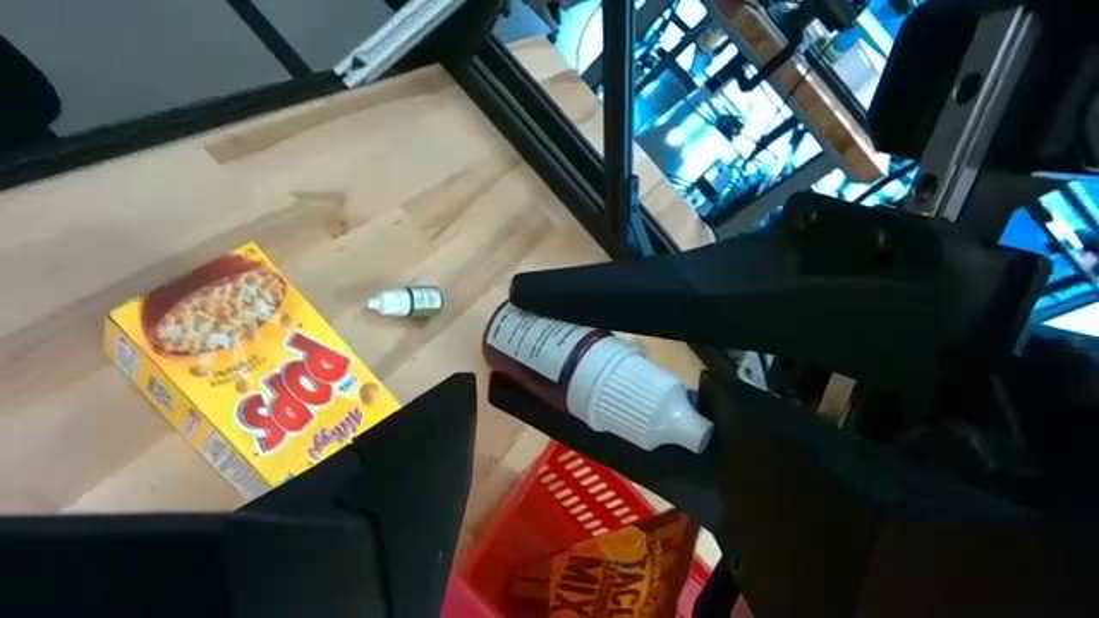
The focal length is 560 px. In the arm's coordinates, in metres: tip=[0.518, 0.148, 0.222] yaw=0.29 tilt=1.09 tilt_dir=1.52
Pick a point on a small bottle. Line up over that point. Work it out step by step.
Small bottle: at (586, 371)
Going straight down, the gripper lands at: (600, 398)
Error right in the image ≈ -0.007 m
Error up in the image ≈ 0.002 m
Image right, in the arm's axes = (cos(yaw), sin(yaw)) = (cos(0.29), sin(0.29)) = (0.958, 0.286)
Image up, in the arm's axes = (-sin(yaw), cos(yaw)) = (-0.286, 0.958)
Move = error right × image right + error up × image up = -0.007 × (0.958, 0.286) + 0.002 × (-0.286, 0.958) = (-0.007, 0.000) m
Goal = tip + move = (0.518, 0.148) + (-0.007, 0.000) = (0.511, 0.148) m
Distance to move = √((-0.007)² + 0.000²) = 0.007 m
Lined up already (within 0.02 m)? 0.007 < 0.02, so yes
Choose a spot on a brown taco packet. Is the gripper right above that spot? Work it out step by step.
Brown taco packet: at (615, 577)
Going straight down, the gripper lands at: (600, 398)
Error right in the image ≈ 0.132 m
Error up in the image ≈ 0.005 m (measured in the arm's xy plane; from this camera angle, the point appears below the landing spot)
Image right, in the arm's axes = (cos(yaw), sin(yaw)) = (cos(0.29), sin(0.29)) = (0.958, 0.286)
Image up, in the arm's axes = (-sin(yaw), cos(yaw)) = (-0.286, 0.958)
Move = error right × image right + error up × image up = 0.132 × (0.958, 0.286) + 0.005 × (-0.286, 0.958) = (0.125, 0.043) m
Goal = tip + move = (0.518, 0.148) + (0.125, 0.043) = (0.643, 0.191) m
Distance to move = √(0.125² + 0.043²) = 0.132 m
Lined up (within 0.02 m)? 0.132 ≥ 0.02, so no
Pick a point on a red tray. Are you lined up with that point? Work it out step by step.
Red tray: at (570, 503)
Going straight down, the gripper lands at: (600, 398)
Error right in the image ≈ 0.142 m (measured in the arm's xy plane; from this camera angle, the point appears left of the landing spot)
Error up in the image ≈ 0.058 m (measured in the arm's xy plane; from this camera angle, the point appears below the landing spot)
Image right, in the arm's axes = (cos(yaw), sin(yaw)) = (cos(0.29), sin(0.29)) = (0.958, 0.286)
Image up, in the arm's axes = (-sin(yaw), cos(yaw)) = (-0.286, 0.958)
Move = error right × image right + error up × image up = 0.142 × (0.958, 0.286) + 0.058 × (-0.286, 0.958) = (0.119, 0.096) m
Goal = tip + move = (0.518, 0.148) + (0.119, 0.096) = (0.637, 0.244) m
Distance to move = √(0.119² + 0.096²) = 0.153 m
Lined up (within 0.02 m)? 0.153 ≥ 0.02, so no
